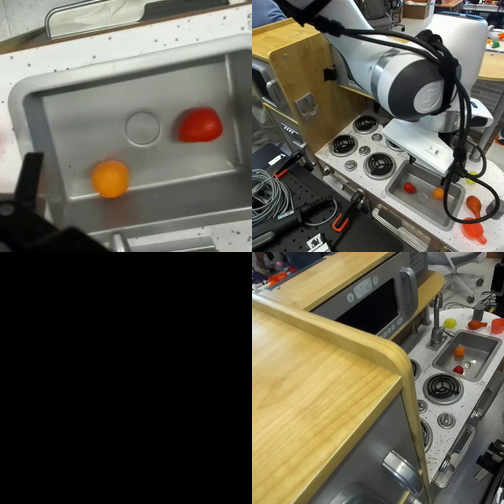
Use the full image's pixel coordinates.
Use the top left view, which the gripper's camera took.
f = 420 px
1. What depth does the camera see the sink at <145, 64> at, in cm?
approx. 36.3cm
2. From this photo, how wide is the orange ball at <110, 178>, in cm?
approx. 4.1cm
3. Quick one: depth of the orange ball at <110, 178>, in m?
approx. 0.439m
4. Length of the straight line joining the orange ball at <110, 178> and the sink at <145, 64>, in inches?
approx. 5.4in
